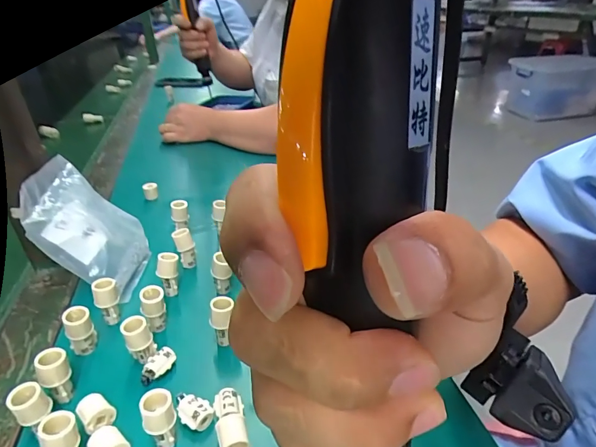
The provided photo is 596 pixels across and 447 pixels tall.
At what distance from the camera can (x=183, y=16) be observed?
76.8 cm

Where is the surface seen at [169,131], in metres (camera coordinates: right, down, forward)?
(-0.246, -0.176, 0.754)

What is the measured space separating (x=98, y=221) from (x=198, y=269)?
0.117 m

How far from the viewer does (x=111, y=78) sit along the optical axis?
126.3 centimetres

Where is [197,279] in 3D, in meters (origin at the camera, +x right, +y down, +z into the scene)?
(-0.114, 0.064, 0.450)

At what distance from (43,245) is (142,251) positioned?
95 mm

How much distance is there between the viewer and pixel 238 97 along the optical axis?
1006 millimetres

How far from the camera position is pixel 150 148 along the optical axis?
744 mm

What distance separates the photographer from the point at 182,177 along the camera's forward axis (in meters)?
0.650

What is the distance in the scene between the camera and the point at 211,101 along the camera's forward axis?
99.0cm

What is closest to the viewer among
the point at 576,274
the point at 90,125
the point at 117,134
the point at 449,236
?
the point at 449,236

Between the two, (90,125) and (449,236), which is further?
(90,125)

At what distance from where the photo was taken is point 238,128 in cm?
71.7

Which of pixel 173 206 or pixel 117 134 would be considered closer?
pixel 173 206

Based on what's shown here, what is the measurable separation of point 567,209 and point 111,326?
373 mm

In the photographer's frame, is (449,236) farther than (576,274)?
No

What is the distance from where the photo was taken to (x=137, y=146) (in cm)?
74.7

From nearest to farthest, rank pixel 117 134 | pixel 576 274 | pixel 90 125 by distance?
1. pixel 576 274
2. pixel 117 134
3. pixel 90 125

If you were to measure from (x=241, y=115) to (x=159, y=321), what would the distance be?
0.466m

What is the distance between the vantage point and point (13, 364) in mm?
316

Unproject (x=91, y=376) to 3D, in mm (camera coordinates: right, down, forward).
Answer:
(-166, 124, 319)

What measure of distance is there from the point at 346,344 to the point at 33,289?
1.349 feet

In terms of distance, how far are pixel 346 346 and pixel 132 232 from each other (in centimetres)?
38.7
